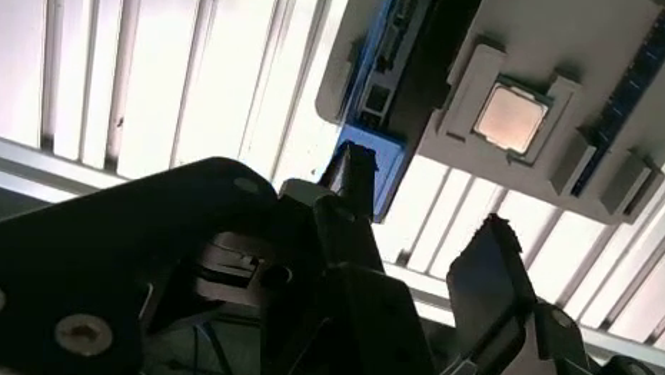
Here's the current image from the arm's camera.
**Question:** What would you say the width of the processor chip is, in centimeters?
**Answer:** Just about 3 centimeters.

